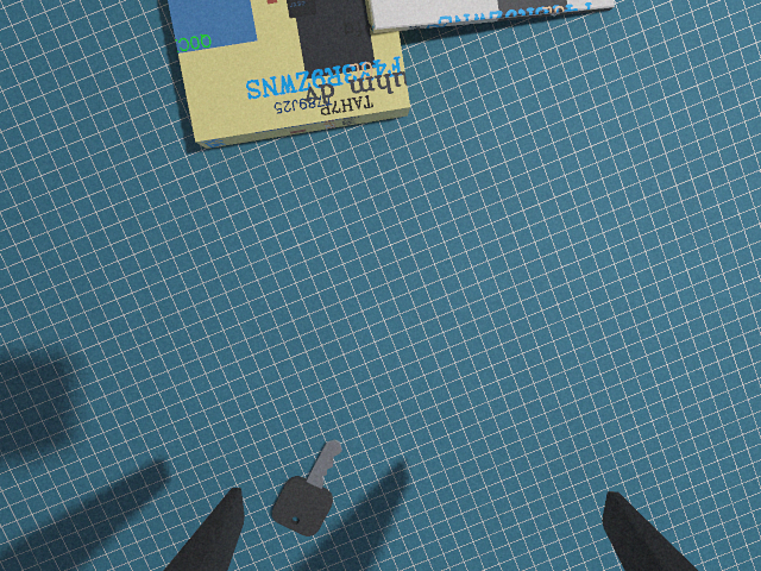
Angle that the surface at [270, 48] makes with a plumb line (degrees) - 90 deg
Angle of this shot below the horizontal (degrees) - 85 deg
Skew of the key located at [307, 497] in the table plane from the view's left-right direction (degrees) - 62 deg
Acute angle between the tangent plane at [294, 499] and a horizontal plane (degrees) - 0 deg
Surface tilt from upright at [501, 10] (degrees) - 81 deg
